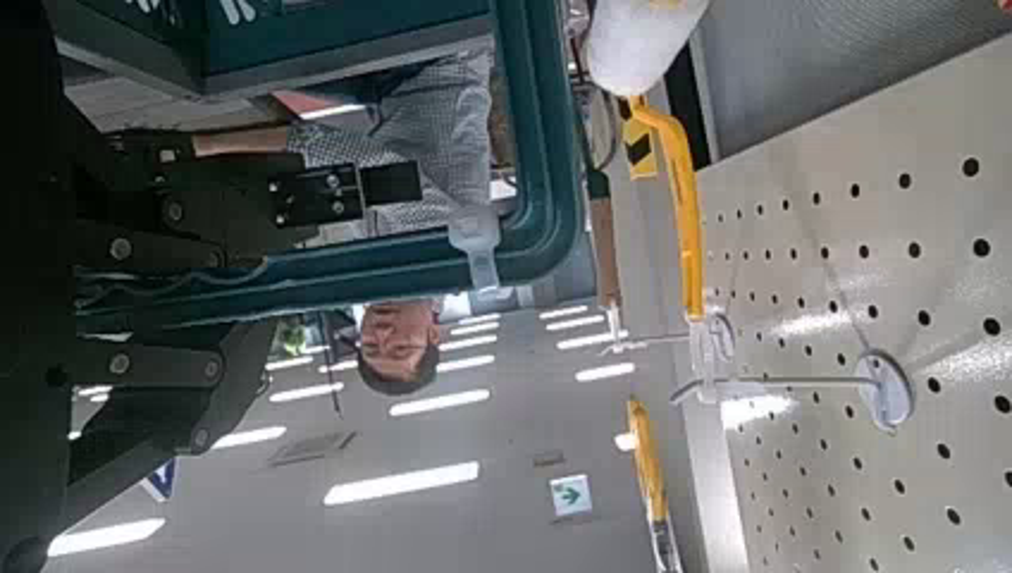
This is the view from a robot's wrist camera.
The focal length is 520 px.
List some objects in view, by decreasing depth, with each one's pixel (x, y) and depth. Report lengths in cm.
1. brown handled tool: [600, 208]; 41.3 cm
2. yellow handled tool: [648, 466]; 40.4 cm
3. metal pegboard hook: [879, 380]; 24.3 cm
4. yellow handled tool: [676, 146]; 23.2 cm
5. white cylindrical object: [631, 44]; 21.2 cm

